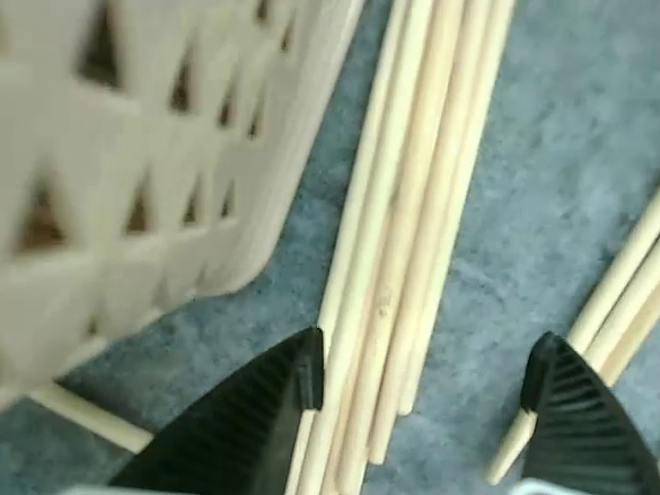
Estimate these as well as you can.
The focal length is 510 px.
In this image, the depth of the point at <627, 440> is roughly 0.085 metres.
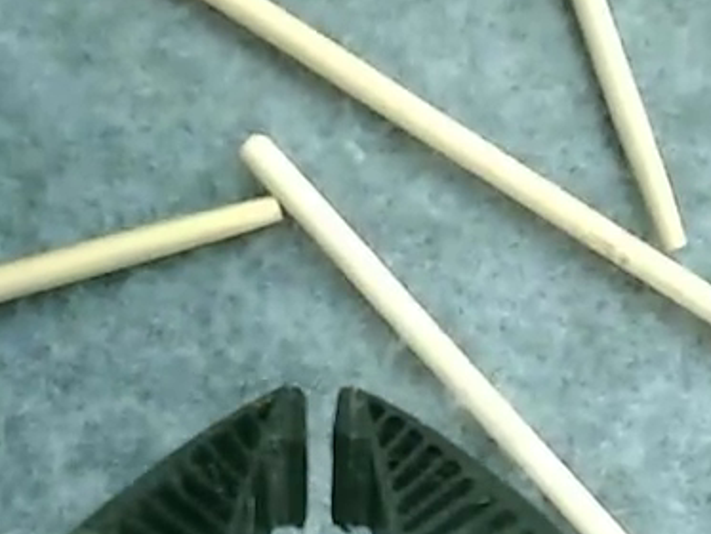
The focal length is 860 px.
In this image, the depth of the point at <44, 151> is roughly 0.137 metres.
